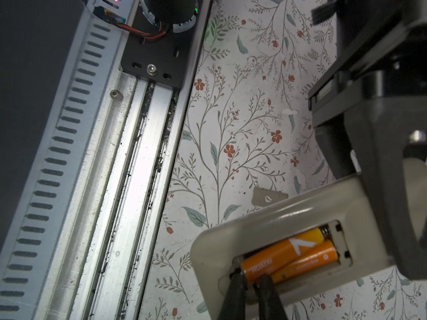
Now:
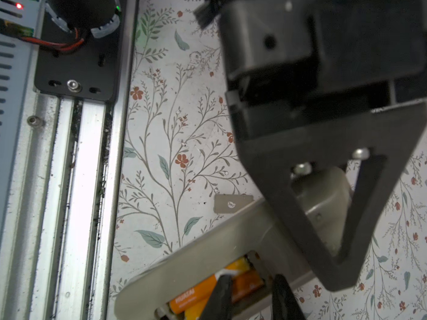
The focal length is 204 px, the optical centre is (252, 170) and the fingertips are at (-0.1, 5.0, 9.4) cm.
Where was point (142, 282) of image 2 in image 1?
[220, 231]
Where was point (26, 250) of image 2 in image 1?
[91, 205]
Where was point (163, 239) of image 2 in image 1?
[205, 220]
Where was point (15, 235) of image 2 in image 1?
[84, 190]
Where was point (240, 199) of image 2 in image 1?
[277, 196]
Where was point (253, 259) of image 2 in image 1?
[332, 231]
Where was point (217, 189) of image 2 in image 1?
[257, 183]
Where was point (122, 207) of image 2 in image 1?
[173, 183]
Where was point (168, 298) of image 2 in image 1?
[244, 251]
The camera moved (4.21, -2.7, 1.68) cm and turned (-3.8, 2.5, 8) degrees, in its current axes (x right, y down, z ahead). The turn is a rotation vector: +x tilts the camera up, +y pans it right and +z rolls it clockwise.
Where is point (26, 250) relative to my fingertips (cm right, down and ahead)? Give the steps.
Same point in image 1: (91, 205)
Lens distortion: small
Without the rotation = (91, 205) rotated by (3.8, -2.5, -8) degrees = (84, 215)
Parallax in x = 84 - 26 = 58 px
Pixels from centre = 84 - 252 = -168 px
Depth = (focal length * move right - pixels from centre * move ahead) / parallax = (204 * 4.21 - (-168) * 1.68) / 58 = (858.84 - (-282.24)) / 58 = 1141.08 / 58 = 19.7 cm
Right of the camera ≈ -21.9 cm
Down from the camera ≈ 7.3 cm
From the fingertips = (right, down, depth) - fingertips = (-21.9, 7.3, 19.7) - (-0.1, 5.0, 9.4) = (-21.8, 2.3, 10.3) cm
Would closing now pinch that exact spot? no
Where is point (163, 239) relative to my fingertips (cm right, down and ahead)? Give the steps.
Same point in image 1: (205, 220)
Lens distortion: small
Without the rotation = (205, 220) rotated by (3.8, -2.5, -8) degrees = (203, 213)
Parallax in x = 203 - 163 = 40 px
Pixels from centre = 203 - 252 = -49 px
Depth = (focal length * move right - pixels from centre * move ahead) / parallax = (204 * 4.21 - (-49) * 1.68) / 40 = (858.84 - (-82.32)) / 40 = 941.16 / 40 = 23.5 cm
Right of the camera ≈ -10.3 cm
Down from the camera ≈ 7.5 cm
From the fingertips = (right, down, depth) - fingertips = (-10.3, 7.5, 23.5) - (-0.1, 5.0, 9.4) = (-10.2, 2.5, 14.1) cm
Would closing now pinch that exact spot? no
